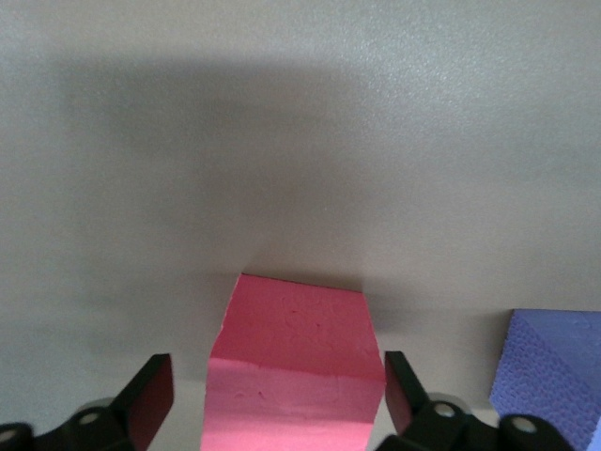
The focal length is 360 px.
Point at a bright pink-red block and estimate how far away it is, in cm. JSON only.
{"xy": [295, 380], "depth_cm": 12.0}
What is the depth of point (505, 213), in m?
0.16
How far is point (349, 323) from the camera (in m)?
0.15
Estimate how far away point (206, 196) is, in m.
0.16
